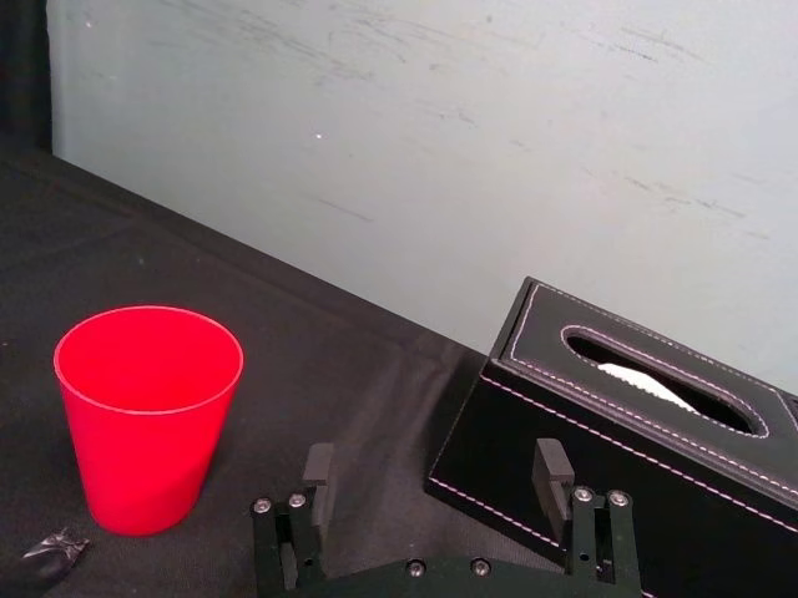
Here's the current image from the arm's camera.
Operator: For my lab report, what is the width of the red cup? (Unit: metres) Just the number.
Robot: 0.057
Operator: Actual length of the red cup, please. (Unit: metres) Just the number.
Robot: 0.091
